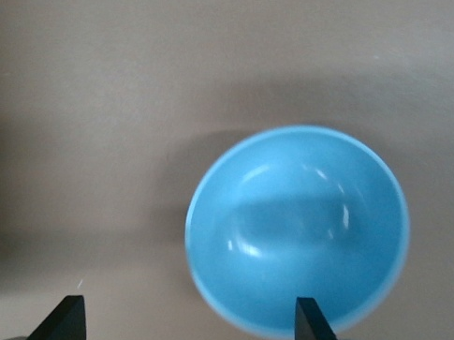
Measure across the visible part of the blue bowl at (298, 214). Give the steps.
Physical size ≈ 14.3 cm
Edges: (187, 251), (407, 211)
Size in pixels = √((407 - 187)² + (251 - 211)²) = 224 px
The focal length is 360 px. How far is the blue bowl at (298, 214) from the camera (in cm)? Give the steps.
Distance = focal length × physical size / size in pixels = 360 × 14.3 / 224 = 23.0 cm
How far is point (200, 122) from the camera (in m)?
0.25
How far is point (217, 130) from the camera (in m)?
0.25
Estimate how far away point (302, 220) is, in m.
0.25
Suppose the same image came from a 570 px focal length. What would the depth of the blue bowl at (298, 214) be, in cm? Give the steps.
Distance = focal length × physical size / size in pixels = 570 × 14.3 / 224 = 36.4 cm
